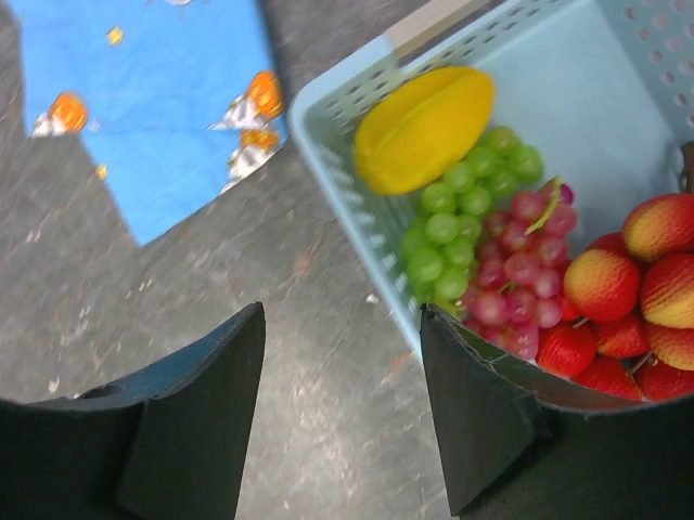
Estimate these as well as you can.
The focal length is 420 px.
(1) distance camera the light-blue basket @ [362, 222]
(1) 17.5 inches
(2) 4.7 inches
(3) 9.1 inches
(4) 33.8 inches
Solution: (3) 9.1 inches
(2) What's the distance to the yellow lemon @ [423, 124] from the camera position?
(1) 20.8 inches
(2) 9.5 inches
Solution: (2) 9.5 inches
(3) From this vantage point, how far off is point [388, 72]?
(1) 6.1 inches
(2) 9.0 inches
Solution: (2) 9.0 inches
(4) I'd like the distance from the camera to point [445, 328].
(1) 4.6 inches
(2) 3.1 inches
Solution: (1) 4.6 inches
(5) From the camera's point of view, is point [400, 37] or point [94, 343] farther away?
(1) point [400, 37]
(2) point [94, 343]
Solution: (2) point [94, 343]
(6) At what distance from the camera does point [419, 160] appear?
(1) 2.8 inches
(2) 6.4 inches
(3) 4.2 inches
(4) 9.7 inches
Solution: (4) 9.7 inches
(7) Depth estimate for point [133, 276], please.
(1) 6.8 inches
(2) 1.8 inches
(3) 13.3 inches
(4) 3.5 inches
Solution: (3) 13.3 inches
